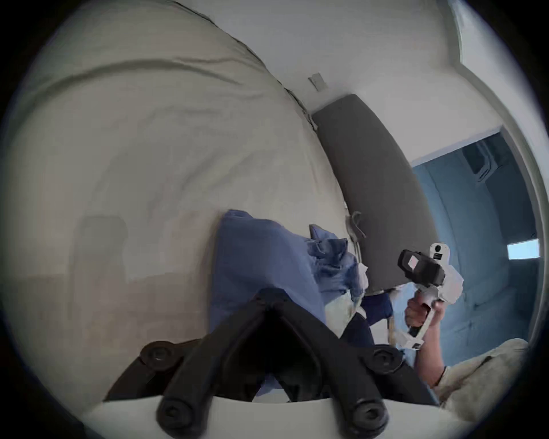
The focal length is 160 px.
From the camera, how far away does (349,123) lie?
1.020 meters

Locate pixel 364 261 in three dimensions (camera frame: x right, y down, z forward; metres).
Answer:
(0.504, 0.232, 0.803)

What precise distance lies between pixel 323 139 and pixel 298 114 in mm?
374

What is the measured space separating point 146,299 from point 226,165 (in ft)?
0.548

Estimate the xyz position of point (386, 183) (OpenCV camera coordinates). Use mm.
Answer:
(658, -214, 799)

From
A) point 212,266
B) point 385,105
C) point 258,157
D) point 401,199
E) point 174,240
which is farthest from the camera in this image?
point 385,105

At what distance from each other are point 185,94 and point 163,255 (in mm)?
211

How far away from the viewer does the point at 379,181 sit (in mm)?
830

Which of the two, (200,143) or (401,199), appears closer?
(200,143)

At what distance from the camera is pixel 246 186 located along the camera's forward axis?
0.209 m

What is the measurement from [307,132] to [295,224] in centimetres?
73.4

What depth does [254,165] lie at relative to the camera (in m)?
0.244

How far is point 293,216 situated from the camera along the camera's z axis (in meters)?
0.298

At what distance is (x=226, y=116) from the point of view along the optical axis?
0.223 meters

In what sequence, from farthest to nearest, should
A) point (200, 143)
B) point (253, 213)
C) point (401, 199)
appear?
point (401, 199) → point (253, 213) → point (200, 143)

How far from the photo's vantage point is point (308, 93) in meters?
1.075

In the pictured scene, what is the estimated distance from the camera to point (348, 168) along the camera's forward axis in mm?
969

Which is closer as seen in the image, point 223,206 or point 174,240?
point 174,240

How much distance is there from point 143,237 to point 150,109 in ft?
0.441

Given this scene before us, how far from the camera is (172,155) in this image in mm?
127

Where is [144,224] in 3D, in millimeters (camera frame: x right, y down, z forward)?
(-96, 3, 94)

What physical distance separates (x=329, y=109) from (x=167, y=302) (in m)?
1.581

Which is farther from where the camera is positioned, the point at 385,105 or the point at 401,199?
the point at 385,105
